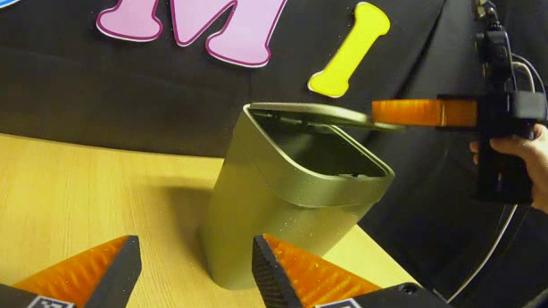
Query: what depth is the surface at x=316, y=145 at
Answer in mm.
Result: The surface at x=316, y=145 sits about 539 mm away.
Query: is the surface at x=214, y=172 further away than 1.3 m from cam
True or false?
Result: False
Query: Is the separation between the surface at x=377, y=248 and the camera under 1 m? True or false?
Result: True
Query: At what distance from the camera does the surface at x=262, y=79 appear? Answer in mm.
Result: About 583 mm from the camera.
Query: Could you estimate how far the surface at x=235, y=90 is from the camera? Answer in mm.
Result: It's 573 mm away.
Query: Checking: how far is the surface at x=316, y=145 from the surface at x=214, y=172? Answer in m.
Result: The distance is about 0.266 m.
